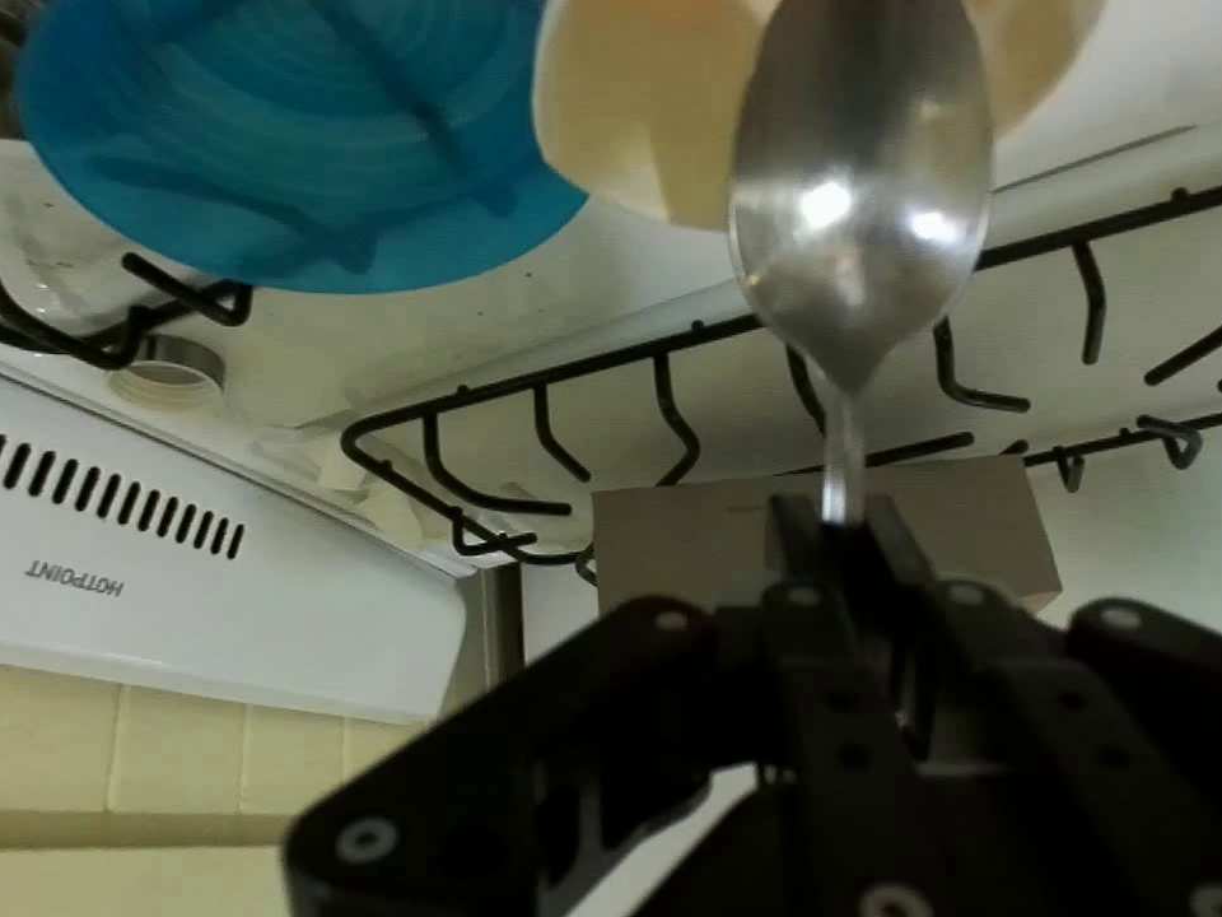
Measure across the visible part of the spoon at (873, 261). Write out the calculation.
Real span ≈ 4.1 cm
Opposite edges: (733, 257), (973, 264)
Span in the image = √((973 − 733)² + (264 − 257)²) = 240 px
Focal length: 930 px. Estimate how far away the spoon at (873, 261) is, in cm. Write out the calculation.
Distance from the camera = focal length × real span / span in the image = 930 × 4.1 / 240 = 15.9 cm
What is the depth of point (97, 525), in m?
0.43
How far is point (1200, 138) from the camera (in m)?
0.34
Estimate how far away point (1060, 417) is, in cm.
51.1
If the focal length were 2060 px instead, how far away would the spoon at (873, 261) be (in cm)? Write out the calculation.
Distance from the camera = focal length × real span / span in the image = 2060 × 4.1 / 240 = 35.2 cm
